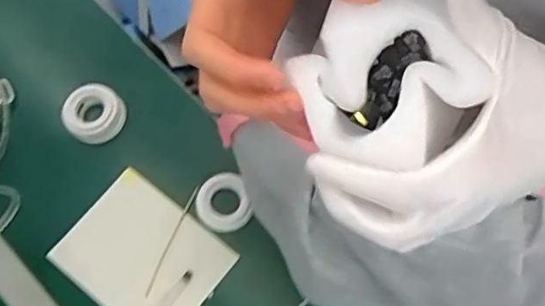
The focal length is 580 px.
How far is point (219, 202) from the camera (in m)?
0.728
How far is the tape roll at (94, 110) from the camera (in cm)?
76.2
